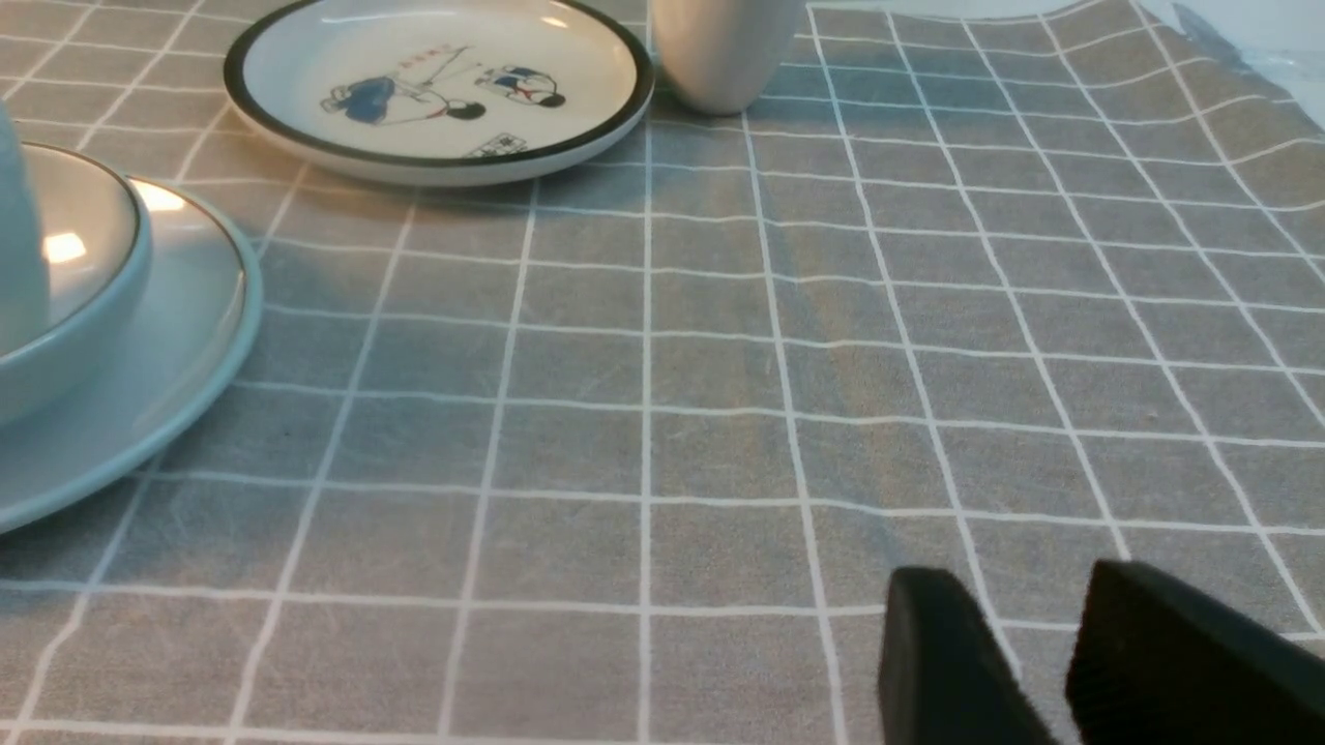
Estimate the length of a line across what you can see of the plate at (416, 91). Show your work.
True size ~ 18.2 cm
Edges: (229, 93), (652, 93)
Size in the image = 652 - 229 = 423 px
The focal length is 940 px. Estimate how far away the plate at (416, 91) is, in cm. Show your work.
Depth = focal length * true size / size in the image = 940 * 18.2 / 423 = 40.4 cm
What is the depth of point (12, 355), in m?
0.237
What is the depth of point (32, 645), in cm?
23.6
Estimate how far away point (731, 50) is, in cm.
43.9
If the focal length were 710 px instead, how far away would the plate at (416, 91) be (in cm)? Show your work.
Depth = focal length * true size / size in the image = 710 * 18.2 / 423 = 30.5 cm
